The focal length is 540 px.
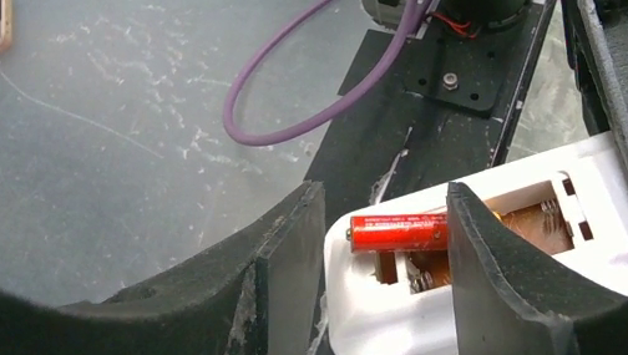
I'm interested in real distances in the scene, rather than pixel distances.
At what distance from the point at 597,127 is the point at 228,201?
10.73 inches

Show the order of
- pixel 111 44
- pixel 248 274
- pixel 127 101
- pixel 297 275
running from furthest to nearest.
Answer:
pixel 111 44 > pixel 127 101 > pixel 297 275 > pixel 248 274

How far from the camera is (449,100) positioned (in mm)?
377

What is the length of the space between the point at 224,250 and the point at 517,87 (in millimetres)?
330

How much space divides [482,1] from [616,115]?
265 mm

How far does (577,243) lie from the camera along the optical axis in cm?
13.1

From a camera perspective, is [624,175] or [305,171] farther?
[305,171]

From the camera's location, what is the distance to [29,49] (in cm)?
49.6

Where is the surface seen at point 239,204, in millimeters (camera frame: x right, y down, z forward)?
(-49, 18, 387)

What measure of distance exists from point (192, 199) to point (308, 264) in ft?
0.938

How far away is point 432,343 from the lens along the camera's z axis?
14.3 centimetres

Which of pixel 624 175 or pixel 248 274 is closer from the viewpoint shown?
pixel 248 274

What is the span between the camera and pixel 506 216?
15.0cm

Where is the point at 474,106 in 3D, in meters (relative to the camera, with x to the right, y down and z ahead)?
(0.114, -0.050, 0.371)

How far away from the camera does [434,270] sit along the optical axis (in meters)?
0.153

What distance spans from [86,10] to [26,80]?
0.258 ft

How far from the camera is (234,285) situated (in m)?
0.084

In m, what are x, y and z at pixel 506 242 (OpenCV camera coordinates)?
(0.035, 0.012, 0.096)

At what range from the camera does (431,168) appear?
0.366 metres

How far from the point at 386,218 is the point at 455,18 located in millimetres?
293

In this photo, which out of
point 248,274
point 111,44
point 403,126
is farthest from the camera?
point 111,44

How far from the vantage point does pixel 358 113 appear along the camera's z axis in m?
0.394

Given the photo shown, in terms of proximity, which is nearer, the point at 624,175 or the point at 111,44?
the point at 624,175
